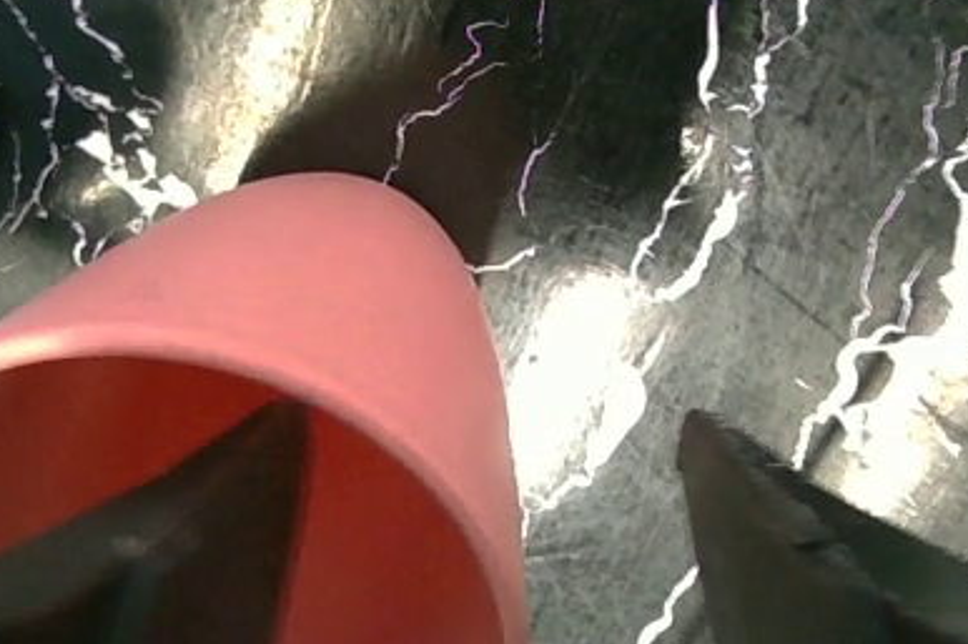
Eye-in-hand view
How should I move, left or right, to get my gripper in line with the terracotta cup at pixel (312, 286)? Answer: Left
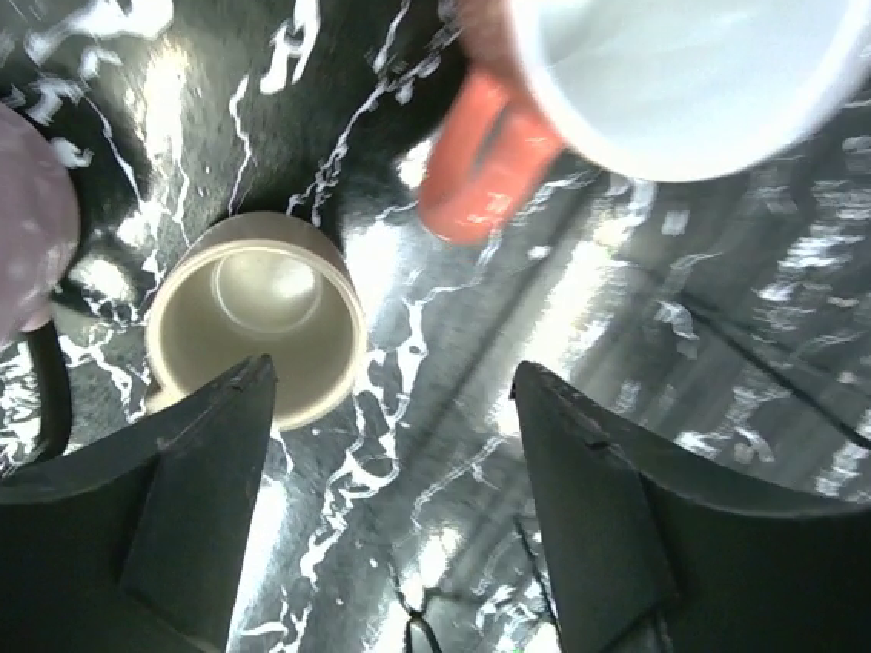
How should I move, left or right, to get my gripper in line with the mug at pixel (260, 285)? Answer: Left
